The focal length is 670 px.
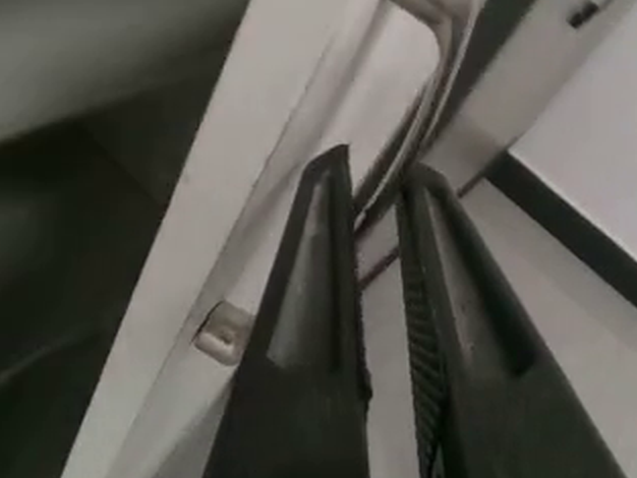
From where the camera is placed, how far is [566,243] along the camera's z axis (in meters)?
1.332

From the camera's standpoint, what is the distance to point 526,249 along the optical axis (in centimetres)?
130.3

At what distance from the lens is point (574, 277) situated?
4.273 ft

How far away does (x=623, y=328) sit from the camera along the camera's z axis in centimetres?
126.8

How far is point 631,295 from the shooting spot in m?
1.297

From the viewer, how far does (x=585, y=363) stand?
3.837ft

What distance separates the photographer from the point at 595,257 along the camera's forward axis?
4.293 feet

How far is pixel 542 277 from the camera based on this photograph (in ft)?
4.157
